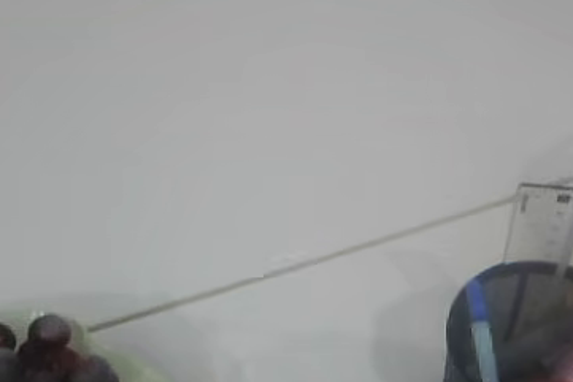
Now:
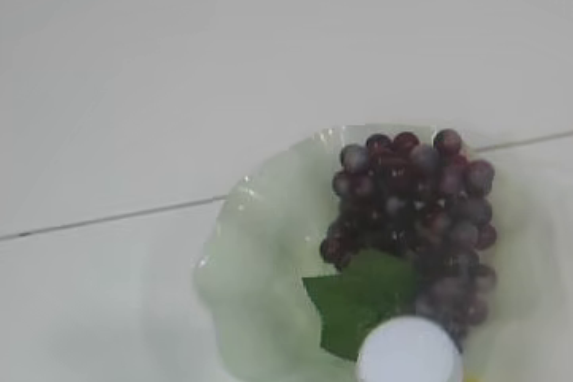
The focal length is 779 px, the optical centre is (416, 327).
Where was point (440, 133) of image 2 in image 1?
[36, 323]
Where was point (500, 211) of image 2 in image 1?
out of view
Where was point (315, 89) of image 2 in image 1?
out of view
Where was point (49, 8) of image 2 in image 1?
out of view
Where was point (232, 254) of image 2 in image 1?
out of view
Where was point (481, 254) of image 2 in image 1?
out of view
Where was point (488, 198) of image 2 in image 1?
out of view
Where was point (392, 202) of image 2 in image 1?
out of view
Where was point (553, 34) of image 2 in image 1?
[217, 159]
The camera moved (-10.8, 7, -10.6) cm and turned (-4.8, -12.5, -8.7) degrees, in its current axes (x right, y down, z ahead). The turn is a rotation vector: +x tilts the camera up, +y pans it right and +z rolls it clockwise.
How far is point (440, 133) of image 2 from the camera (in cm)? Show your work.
Match in image 1: (36, 323)
Lens distortion: small
Without the rotation = (36, 323) rotated by (4.8, 12.5, 8.7) degrees = (236, 219)
Shift in x = 236 - 440 = -204 px
Pixels from centre = 236 - 416 = -180 px
Depth = (focal length * move right - pixels from centre * move ahead) / shift = (779 * (-10.8) - (-180) * (-10.6)) / (-204) = (-8413.2 - 1908) / (-204) = -10321.2 / (-204) = 50.6 cm
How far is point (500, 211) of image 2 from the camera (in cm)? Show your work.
Match in image 1: out of view, so can't triangulate
Depth by eye: about 51.3 cm
